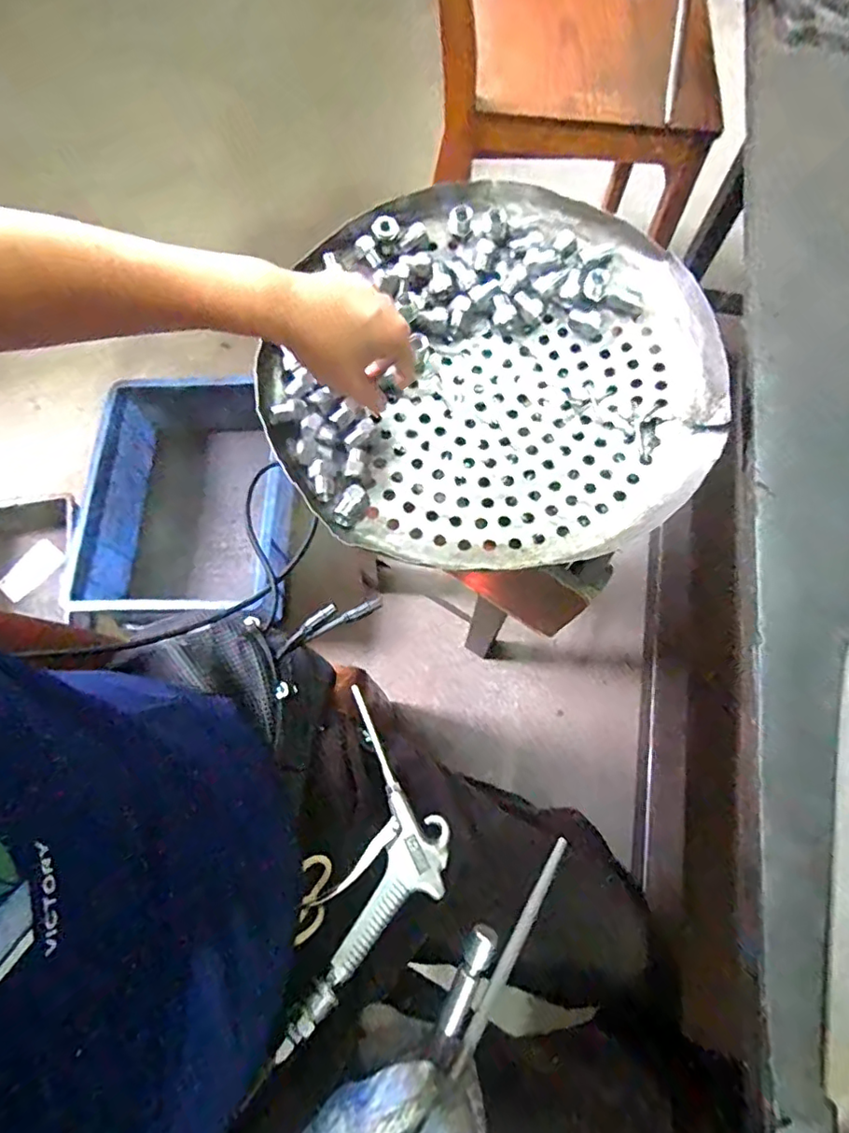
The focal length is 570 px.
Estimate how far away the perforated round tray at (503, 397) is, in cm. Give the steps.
Opposite edges: (256, 374), (729, 374)
Physical size ≈ 41.6 cm
Size in the image = 729 - 256 = 473 px
Depth = focal length * physical size / size in the image = 570 * 41.6 / 473 = 50.1 cm
